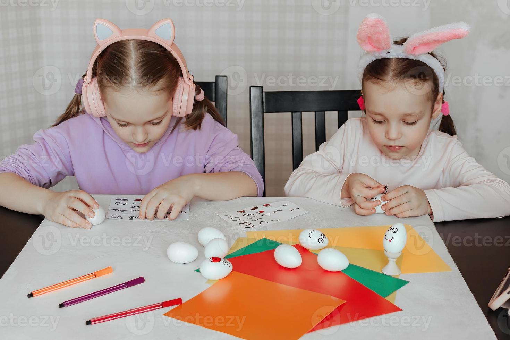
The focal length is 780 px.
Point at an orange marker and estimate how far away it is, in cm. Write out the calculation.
Position in the image: (71, 282)
Edge pixels: (27, 295), (112, 269)
Size in the image = sqrt((112 - 27)**2 + (295 - 269)**2) = 89 px
Actual size ~ 13.1 cm
Distance from the camera = focal length * actual size / size in the image = 780 * 13.1 / 89 = 114.8 cm
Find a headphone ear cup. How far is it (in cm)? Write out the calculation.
Position in the image: (177, 98)
Edge pixels: (175, 116), (180, 77)
Size in the image = sqrt((180 - 175)**2 + (116 - 77)**2) = 39 px
Actual size ~ 7.8 cm
Distance from the camera = focal length * actual size / size in the image = 780 * 7.8 / 39 = 156.0 cm
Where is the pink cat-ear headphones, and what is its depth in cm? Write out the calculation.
Position in the image: (150, 34)
Edge pixels: (91, 58), (192, 75)
Size in the image = sqrt((192 - 91)**2 + (75 - 58)**2) = 102 px
Actual size ~ 19.6 cm
Distance from the camera = focal length * actual size / size in the image = 780 * 19.6 / 102 = 149.9 cm
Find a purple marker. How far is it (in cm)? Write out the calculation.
Position in the image: (102, 291)
Edge pixels: (58, 306), (144, 279)
Size in the image = sqrt((144 - 58)**2 + (306 - 279)**2) = 90 px
Actual size ~ 12.9 cm
Distance from the camera = focal length * actual size / size in the image = 780 * 12.9 / 90 = 111.8 cm
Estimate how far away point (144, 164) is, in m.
1.704
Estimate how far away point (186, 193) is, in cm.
143.1
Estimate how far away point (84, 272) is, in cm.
118.2
